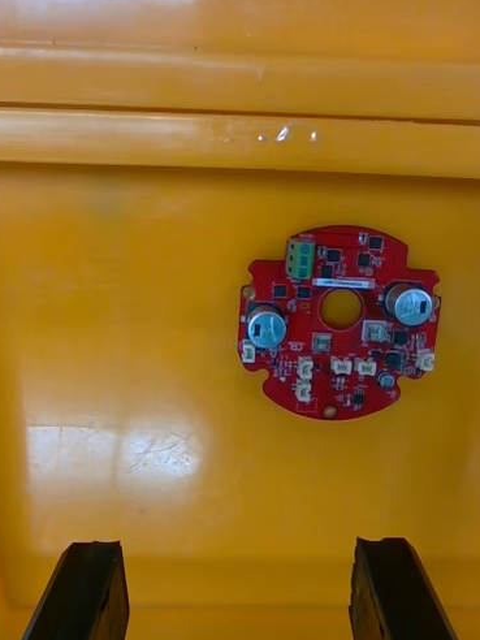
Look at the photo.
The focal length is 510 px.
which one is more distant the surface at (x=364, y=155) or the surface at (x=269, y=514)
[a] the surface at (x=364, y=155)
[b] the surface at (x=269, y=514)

b

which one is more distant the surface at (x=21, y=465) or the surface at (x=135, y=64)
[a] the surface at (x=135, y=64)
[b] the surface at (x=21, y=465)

b

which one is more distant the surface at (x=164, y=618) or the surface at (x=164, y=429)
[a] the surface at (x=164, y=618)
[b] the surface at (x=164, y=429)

a

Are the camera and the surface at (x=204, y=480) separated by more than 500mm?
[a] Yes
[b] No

b

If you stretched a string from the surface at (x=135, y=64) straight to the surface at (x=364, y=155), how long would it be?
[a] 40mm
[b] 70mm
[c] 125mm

b

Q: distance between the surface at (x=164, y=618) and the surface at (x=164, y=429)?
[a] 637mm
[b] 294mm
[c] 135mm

c

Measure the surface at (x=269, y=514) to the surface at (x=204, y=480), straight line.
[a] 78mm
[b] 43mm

b

